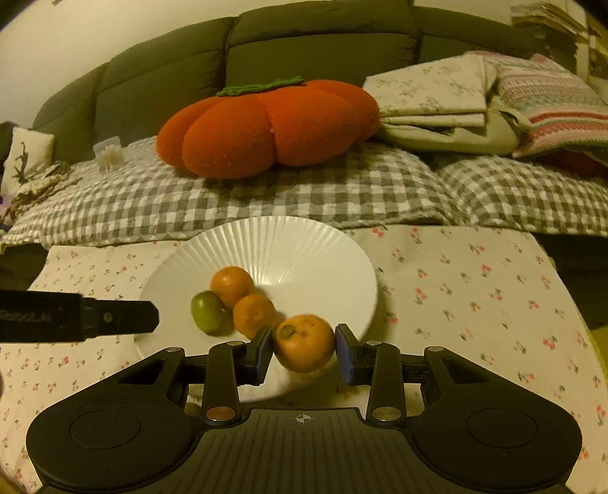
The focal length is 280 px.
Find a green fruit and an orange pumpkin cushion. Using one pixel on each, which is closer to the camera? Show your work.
Green fruit: pixel (208, 311), depth ≈ 22.4 cm
Orange pumpkin cushion: pixel (307, 124), depth ≈ 31.4 cm
Depths: 22.4 < 31.4
Closer to the camera: green fruit
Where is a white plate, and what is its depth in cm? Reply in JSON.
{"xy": [311, 268], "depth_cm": 27.3}
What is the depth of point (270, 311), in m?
0.226
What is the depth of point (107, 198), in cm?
39.1
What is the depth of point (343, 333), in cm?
11.7
